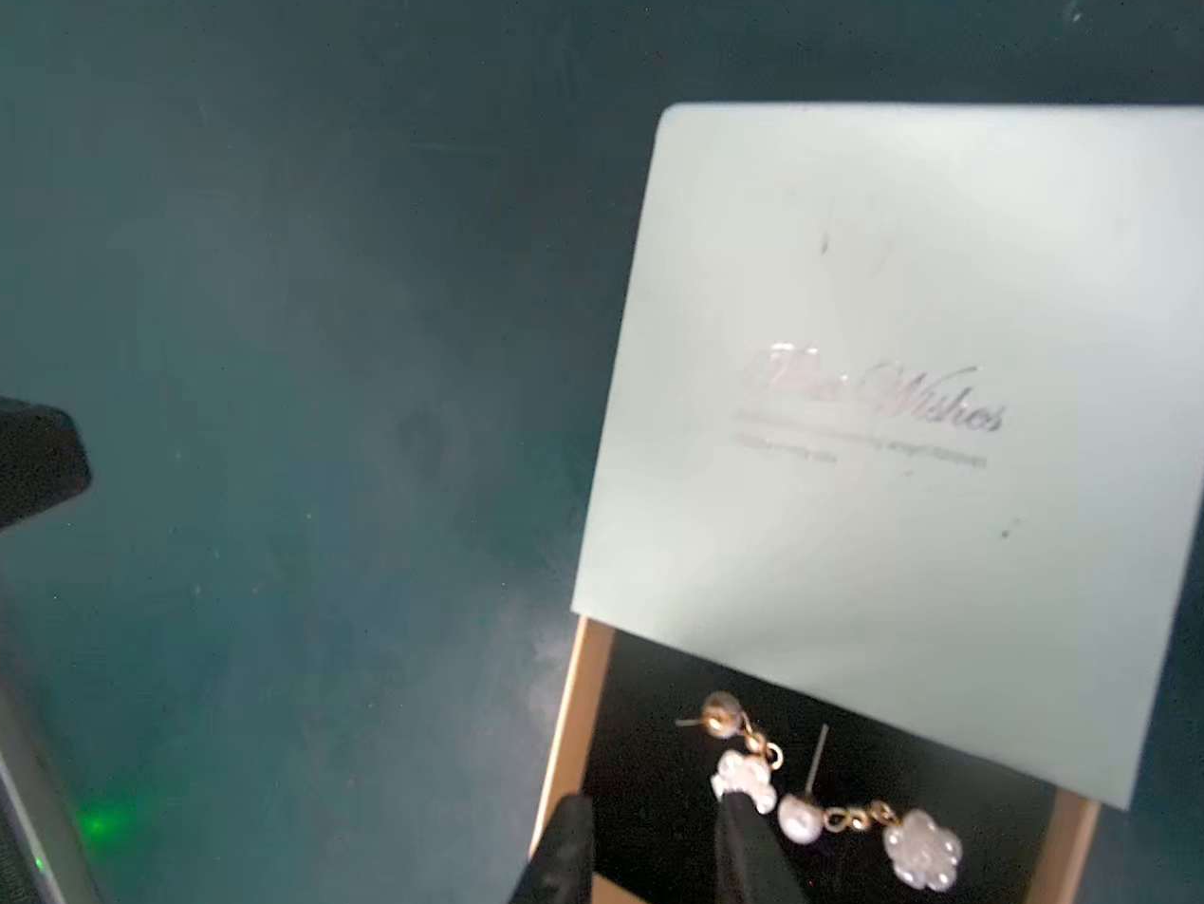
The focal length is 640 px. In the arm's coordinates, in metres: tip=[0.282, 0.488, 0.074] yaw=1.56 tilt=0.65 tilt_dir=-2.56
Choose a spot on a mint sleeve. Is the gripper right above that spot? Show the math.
Mint sleeve: at (924, 408)
Spot straight below the gripper: (707, 753)
Gap right in the picture ~ 0.041 m
Gap up in the picture ~ 0.060 m
Picture right, in the arm's axes = (cos(yaw), sin(yaw)) = (cos(1.56), sin(1.56)) = (0.011, 1.000)
Picture up, in the arm's axes = (-sin(yaw), cos(yaw)) = (-1.000, 0.011)
Move = gap right * picture right + gap up * picture up = 0.041 * (0.011, 1.000) + 0.060 * (-1.000, 0.011) = (-0.060, 0.042) m
Target = tip + move = (0.282, 0.488) + (-0.060, 0.042) = (0.222, 0.530) m
Length of the move = sqrt((-0.060)**2 + 0.042**2) = 0.073 m
Lined up (within 0.02 m)? 0.073 >= 0.02, so no
